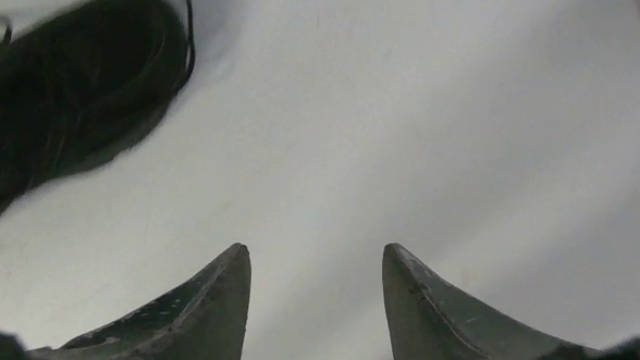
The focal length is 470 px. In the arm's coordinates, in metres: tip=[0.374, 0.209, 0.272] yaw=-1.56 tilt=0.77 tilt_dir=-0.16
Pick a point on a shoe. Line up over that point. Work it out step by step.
Shoe: pixel (14, 112)
Spot straight below the gripper: (269, 177)
Error right in the picture ≈ -0.161 m
Error up in the picture ≈ 0.053 m
Picture right, in the arm's axes = (cos(yaw), sin(yaw)) = (cos(-1.56), sin(-1.56)) = (0.011, -1.000)
Picture up, in the arm's axes = (-sin(yaw), cos(yaw)) = (1.000, 0.011)
Move = error right × picture right + error up × picture up = -0.161 × (0.011, -1.000) + 0.053 × (1.000, 0.011) = (0.051, 0.162) m
Target = tip + move = (0.374, 0.209) + (0.051, 0.162) = (0.425, 0.371) m
Distance to move = √(0.051² + 0.162²) = 0.170 m
Lined up before the move (within 0.02 m)? 0.170 ≥ 0.02, so no
